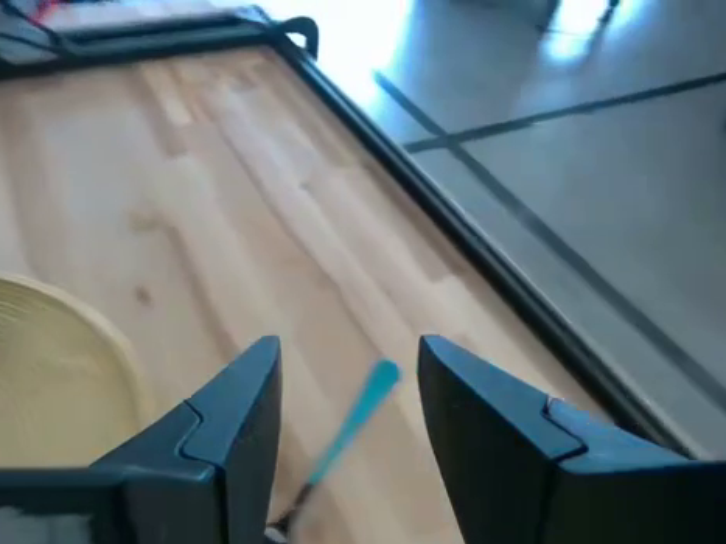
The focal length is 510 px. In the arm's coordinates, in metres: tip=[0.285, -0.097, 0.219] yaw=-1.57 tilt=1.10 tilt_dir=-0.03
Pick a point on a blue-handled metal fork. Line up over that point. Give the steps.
Blue-handled metal fork: at (347, 428)
Going straight down, the gripper lands: below the picture
Offset right in the picture ≈ 0.027 m
Offset up in the picture ≈ 0.098 m
Picture right, in the arm's axes = (cos(yaw), sin(yaw)) = (cos(-1.57), sin(-1.57)) = (0.001, -1.000)
Picture up, in the arm's axes = (-sin(yaw), cos(yaw)) = (1.000, 0.001)
Move = offset right · picture right + offset up · picture up = 0.027 · (0.001, -1.000) + 0.098 · (1.000, 0.001) = (0.098, -0.027) m
Target = tip + move = (0.285, -0.097) + (0.098, -0.027) = (0.383, -0.124) m
Distance to move = √(0.098² + (-0.027)²) = 0.102 m
Already lined up (within 0.02 m)? 0.102 ≥ 0.02, so no
